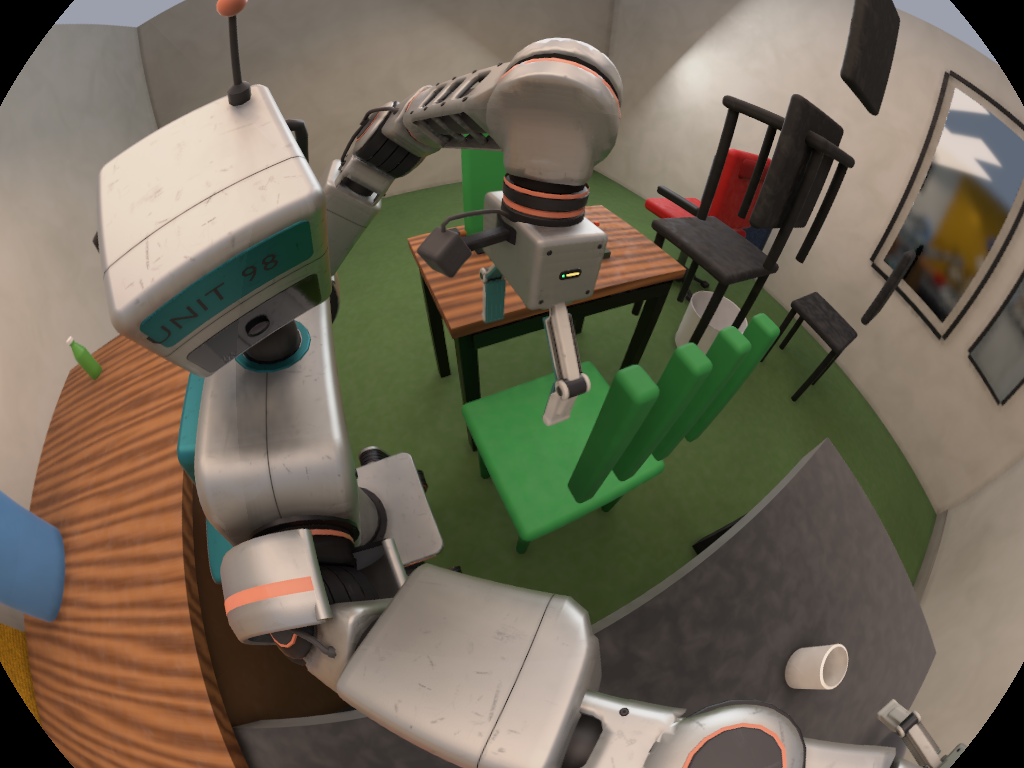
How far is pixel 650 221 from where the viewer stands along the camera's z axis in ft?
10.161

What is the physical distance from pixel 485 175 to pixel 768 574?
1347mm

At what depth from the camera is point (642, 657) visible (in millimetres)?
435

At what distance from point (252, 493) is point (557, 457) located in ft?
2.772

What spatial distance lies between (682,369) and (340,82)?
3723 millimetres

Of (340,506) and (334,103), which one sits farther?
(334,103)

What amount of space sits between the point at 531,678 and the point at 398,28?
3999mm

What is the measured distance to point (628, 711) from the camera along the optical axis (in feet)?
0.432

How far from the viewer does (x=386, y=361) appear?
1.857 m

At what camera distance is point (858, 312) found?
1.705 meters

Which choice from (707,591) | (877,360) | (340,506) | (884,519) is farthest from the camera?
(877,360)

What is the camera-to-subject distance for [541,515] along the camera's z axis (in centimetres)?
89.1

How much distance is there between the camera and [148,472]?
51.4 cm

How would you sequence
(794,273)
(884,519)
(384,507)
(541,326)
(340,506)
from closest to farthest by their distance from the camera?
(340,506)
(384,507)
(541,326)
(884,519)
(794,273)

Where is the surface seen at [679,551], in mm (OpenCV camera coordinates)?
(716, 716, 1266)

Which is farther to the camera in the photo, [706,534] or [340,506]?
[706,534]

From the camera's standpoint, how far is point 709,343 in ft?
5.697

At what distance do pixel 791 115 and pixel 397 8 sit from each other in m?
3.424

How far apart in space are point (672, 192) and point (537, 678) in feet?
7.751

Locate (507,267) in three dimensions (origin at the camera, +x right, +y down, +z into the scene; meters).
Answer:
(-0.004, -0.091, 0.265)

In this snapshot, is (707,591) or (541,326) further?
(541,326)

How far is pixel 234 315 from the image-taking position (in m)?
0.209

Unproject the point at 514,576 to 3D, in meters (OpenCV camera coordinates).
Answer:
(0.010, 0.744, 1.218)
